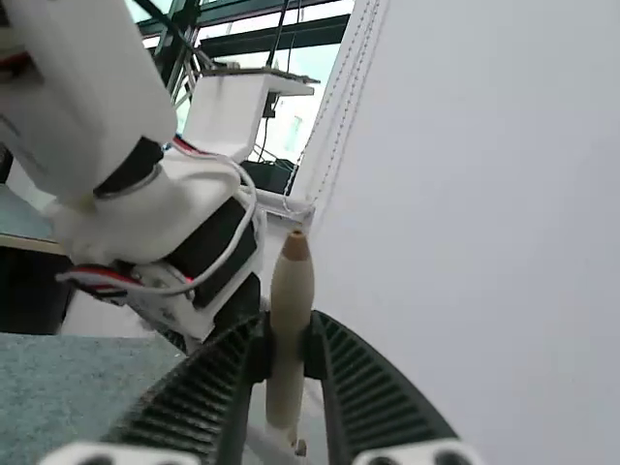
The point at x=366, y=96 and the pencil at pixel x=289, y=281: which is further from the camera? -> point at x=366, y=96
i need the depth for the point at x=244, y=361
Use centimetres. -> 10.3
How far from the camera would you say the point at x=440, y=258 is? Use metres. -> 0.508
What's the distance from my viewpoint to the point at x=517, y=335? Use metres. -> 0.432
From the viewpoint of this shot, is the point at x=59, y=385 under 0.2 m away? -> no
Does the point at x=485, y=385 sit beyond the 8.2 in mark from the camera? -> yes
